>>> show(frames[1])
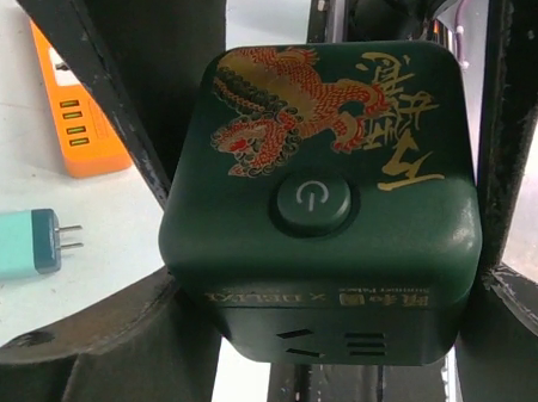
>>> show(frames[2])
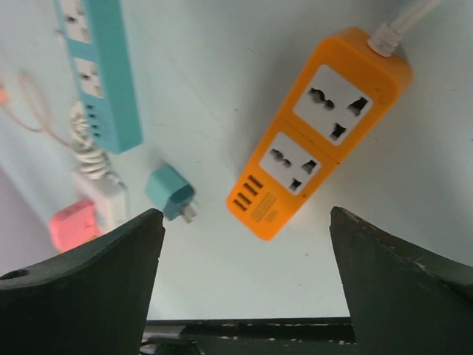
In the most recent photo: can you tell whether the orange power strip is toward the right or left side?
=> right
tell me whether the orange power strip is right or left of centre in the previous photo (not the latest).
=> left
